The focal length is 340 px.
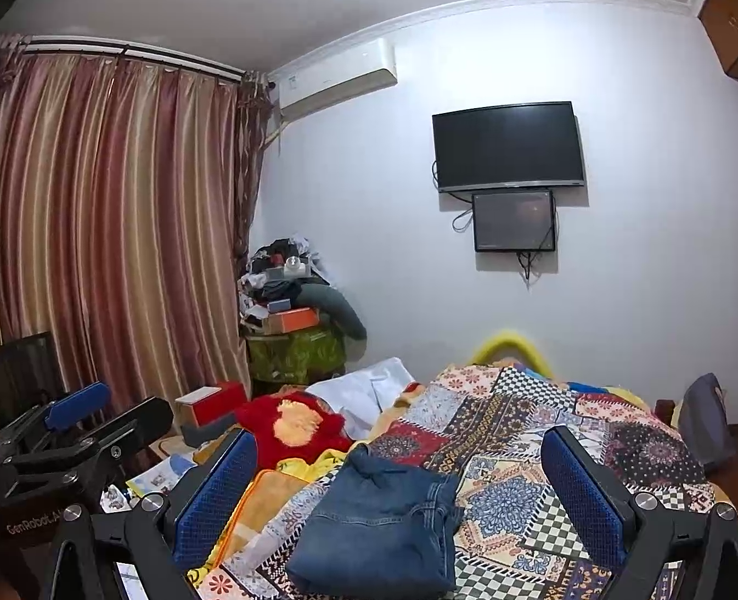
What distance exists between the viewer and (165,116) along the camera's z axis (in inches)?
61.39

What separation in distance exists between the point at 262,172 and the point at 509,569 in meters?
2.613

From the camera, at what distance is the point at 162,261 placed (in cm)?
161.2

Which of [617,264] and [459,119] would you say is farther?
[459,119]

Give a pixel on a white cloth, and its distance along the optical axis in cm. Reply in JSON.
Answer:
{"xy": [372, 393], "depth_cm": 113.9}

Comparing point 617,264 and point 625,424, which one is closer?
point 625,424

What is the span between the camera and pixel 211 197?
1860 mm

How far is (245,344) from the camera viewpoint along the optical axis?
190.3 centimetres

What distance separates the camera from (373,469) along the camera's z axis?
0.516 meters

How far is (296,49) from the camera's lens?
73.99 inches

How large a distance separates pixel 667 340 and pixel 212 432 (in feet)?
6.861

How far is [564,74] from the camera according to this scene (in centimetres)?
123.1

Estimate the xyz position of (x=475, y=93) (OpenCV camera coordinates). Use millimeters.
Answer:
(540, -1124, 1499)

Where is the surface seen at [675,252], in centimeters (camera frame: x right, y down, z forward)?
(144.2, -26.9, 109.5)

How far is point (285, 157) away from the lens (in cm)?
220.6

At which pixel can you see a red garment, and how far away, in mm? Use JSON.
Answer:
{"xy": [296, 430], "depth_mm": 780}

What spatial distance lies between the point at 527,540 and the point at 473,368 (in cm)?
66.9

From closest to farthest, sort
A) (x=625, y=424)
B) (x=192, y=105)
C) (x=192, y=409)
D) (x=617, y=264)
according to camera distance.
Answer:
(x=625, y=424), (x=192, y=409), (x=617, y=264), (x=192, y=105)

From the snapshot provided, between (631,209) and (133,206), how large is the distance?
250.4cm
